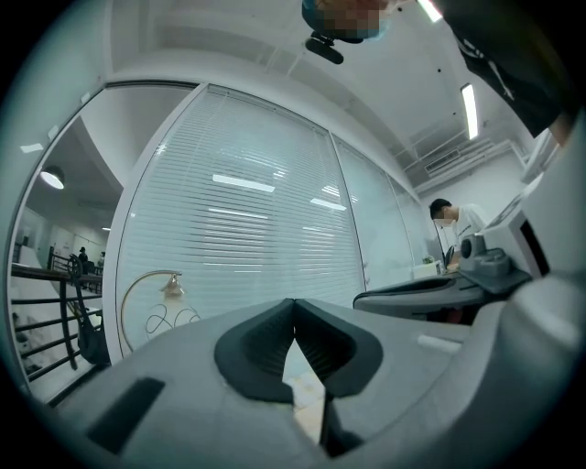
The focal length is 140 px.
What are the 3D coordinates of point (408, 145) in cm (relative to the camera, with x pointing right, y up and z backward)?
(245.3, 185.6, -214.4)

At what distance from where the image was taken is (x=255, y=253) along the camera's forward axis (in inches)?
20.06

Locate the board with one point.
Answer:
(307, 389)

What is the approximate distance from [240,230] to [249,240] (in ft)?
0.170

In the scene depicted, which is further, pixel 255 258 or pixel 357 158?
pixel 357 158

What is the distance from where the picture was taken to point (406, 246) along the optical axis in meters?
1.267

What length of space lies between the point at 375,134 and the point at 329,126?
1764 millimetres

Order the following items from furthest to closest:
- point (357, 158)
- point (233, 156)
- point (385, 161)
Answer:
point (385, 161)
point (357, 158)
point (233, 156)

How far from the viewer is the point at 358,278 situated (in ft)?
2.444

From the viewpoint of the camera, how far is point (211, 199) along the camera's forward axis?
48.2 centimetres

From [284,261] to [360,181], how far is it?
3.347 feet

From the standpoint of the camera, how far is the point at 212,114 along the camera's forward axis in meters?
0.594

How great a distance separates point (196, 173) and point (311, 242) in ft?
1.939

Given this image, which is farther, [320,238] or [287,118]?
[287,118]

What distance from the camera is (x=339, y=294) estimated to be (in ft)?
2.106

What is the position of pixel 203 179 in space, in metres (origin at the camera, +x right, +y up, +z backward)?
(-0.362, 0.211, -0.483)

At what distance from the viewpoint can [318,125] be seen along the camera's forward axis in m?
1.059

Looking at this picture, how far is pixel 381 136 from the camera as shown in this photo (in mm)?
2150
